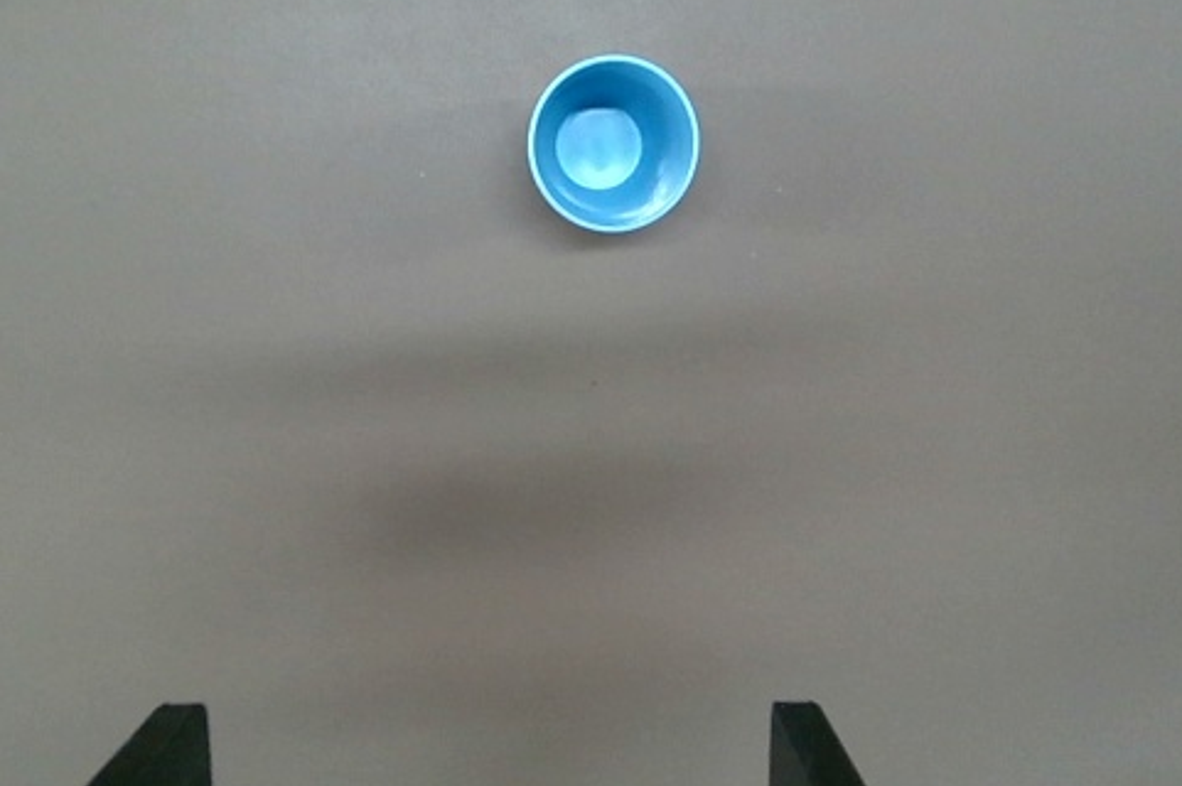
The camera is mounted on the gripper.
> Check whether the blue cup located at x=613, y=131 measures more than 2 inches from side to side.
Yep.
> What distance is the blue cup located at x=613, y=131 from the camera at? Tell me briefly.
The blue cup located at x=613, y=131 lies at roughly 0.528 meters from the camera.
